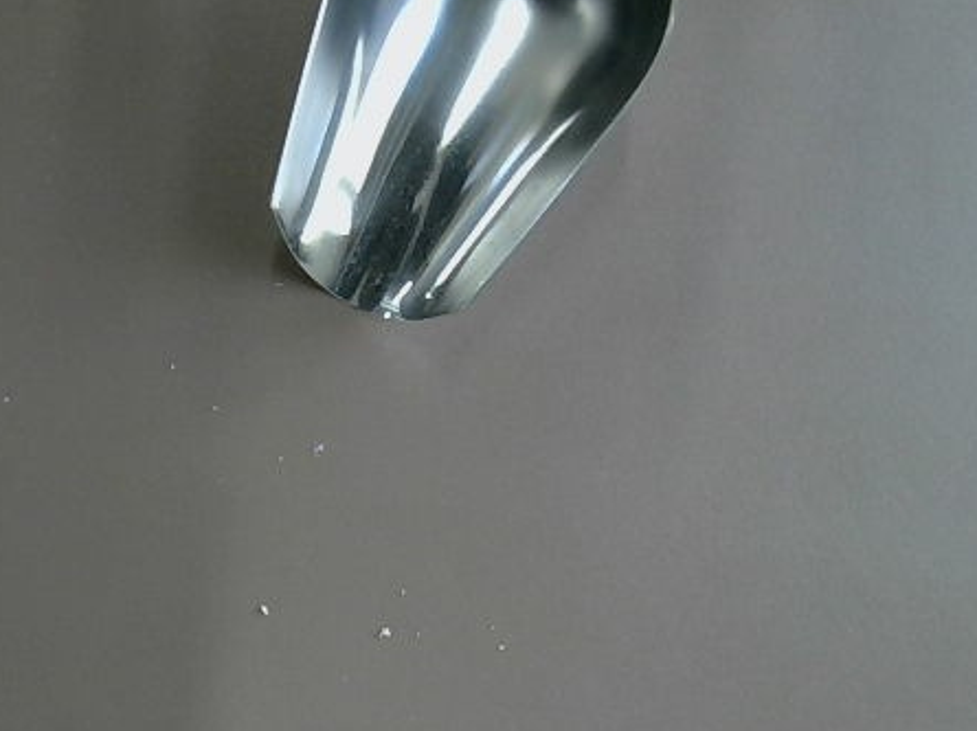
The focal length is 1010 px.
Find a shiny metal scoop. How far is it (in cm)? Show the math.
Pixel: (468, 93)
Edge pixels: (310, 44), (608, 130)
Span in pixels = √((608 - 310)² + (130 - 44)²) = 310 px
Actual span ≈ 9.0 cm
Depth = focal length · actual span / span in pixels = 1010 · 9.0 / 310 = 29.3 cm
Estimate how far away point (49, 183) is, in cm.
32.6
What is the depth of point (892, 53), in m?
0.33
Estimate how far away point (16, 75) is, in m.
0.33
